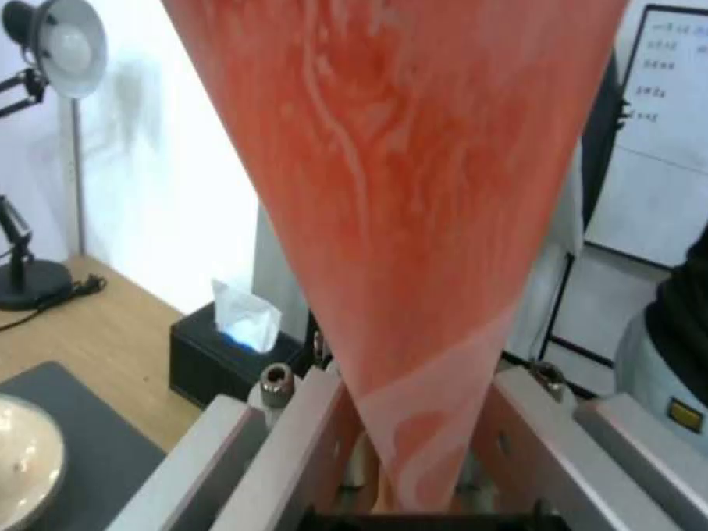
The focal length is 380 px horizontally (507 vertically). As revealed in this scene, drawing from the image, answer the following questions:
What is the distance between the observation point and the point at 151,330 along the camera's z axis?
2.507 ft

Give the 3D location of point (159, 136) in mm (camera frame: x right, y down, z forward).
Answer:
(-401, -200, 779)

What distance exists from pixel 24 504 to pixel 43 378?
10.47 inches

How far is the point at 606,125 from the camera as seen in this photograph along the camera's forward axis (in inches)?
51.02

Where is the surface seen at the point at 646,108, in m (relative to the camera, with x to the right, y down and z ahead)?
(1.368, -0.550, 1.777)

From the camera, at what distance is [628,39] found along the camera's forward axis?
5.913 feet

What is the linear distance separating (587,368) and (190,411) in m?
2.462

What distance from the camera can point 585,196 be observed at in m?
1.279

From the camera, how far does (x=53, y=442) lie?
45.3 centimetres

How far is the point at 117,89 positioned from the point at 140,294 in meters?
0.339

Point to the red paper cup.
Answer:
(396,181)

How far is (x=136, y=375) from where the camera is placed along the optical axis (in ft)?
2.159

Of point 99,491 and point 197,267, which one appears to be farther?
point 197,267

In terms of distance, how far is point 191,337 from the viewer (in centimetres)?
61.3

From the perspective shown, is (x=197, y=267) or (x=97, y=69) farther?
(x=197, y=267)

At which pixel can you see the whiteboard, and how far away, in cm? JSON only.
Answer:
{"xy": [673, 141], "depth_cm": 179.9}

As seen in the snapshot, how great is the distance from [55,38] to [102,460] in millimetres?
495

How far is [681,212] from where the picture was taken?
1.988m
